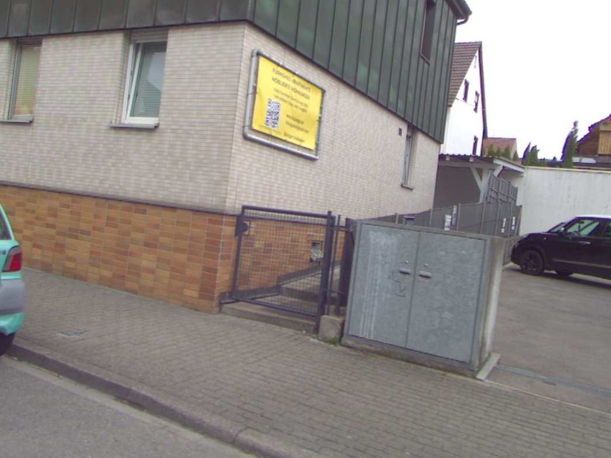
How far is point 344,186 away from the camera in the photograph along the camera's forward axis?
395 inches

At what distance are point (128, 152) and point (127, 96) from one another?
0.88m

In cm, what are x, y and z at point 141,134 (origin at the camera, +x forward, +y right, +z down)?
(768, -223, -122)

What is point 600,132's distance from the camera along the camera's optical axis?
27821mm

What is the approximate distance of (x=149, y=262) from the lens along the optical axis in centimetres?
752

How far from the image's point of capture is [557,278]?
15.3 metres

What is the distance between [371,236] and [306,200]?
2.77 meters

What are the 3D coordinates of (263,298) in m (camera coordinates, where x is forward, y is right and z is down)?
(7.89, -0.58, 0.92)

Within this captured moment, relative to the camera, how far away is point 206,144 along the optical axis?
7191mm

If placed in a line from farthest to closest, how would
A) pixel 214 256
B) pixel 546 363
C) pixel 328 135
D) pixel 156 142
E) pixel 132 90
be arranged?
pixel 328 135 → pixel 132 90 → pixel 156 142 → pixel 214 256 → pixel 546 363

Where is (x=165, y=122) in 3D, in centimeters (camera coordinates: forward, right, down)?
(749, -185, -135)

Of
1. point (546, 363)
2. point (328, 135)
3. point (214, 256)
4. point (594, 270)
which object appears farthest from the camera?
point (594, 270)

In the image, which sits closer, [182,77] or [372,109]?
[182,77]

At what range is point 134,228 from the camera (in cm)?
766

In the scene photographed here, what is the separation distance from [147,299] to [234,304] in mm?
1138

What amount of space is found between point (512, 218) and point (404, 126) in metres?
7.45

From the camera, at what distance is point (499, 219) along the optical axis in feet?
52.5

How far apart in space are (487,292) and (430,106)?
28.4 ft

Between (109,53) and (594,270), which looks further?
(594,270)

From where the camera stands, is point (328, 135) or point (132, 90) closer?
point (132, 90)

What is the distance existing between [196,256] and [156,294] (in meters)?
0.80

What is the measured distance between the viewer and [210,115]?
7169 mm

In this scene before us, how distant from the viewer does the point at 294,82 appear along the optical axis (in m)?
8.10
